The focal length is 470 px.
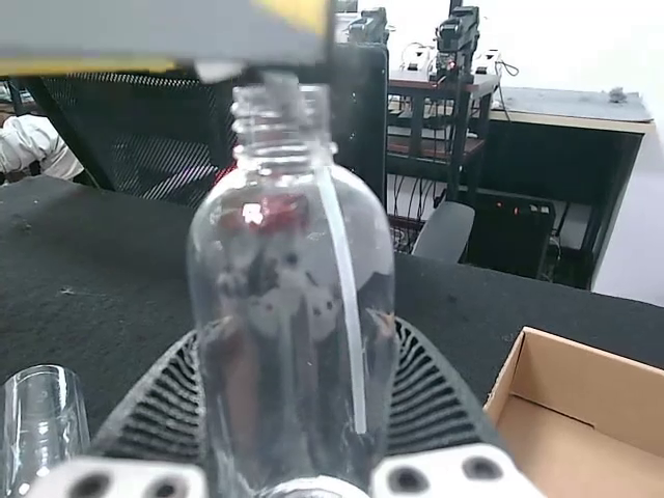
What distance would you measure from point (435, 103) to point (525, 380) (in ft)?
3.269

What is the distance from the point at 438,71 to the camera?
3.573 ft

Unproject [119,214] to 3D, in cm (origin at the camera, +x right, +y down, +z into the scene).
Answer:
(-22.7, -3.2, 51.9)

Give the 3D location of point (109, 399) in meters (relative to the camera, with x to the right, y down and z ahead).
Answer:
(-0.131, 0.095, 0.286)

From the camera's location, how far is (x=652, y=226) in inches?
58.09

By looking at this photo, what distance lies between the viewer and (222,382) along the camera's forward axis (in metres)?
0.126

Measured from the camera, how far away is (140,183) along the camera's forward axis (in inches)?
23.14

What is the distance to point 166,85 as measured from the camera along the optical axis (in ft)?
1.564

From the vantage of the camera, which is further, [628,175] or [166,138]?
[628,175]

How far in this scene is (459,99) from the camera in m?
1.093

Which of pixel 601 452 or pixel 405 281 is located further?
pixel 405 281

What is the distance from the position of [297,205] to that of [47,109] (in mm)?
546

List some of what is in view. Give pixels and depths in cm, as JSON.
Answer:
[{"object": "box", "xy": [581, 406], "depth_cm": 26.3}, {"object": "thin dip tube", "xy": [350, 302], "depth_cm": 12.0}]

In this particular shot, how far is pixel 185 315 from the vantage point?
36.0cm

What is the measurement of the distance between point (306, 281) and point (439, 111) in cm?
115.6

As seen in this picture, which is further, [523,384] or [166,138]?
[166,138]

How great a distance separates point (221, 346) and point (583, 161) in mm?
1618

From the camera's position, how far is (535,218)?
1.469 metres
